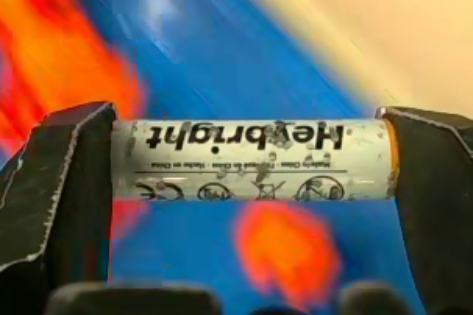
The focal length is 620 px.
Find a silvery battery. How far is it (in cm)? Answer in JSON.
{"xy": [328, 159], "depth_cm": 10.0}
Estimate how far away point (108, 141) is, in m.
0.100
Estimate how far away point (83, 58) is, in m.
0.211
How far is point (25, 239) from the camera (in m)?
0.063
